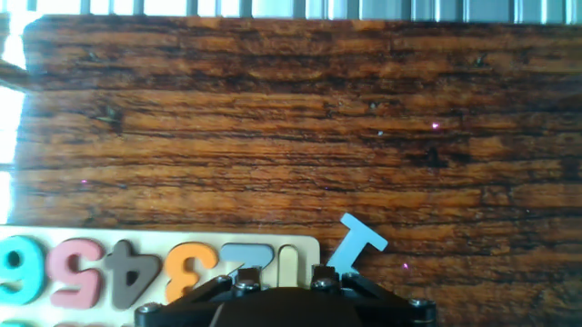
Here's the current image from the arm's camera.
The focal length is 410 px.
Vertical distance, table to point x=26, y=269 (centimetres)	1.7
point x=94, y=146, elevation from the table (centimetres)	0.0
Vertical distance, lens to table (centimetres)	29.2
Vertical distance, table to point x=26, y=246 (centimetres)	1.6
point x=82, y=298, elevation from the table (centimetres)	1.6
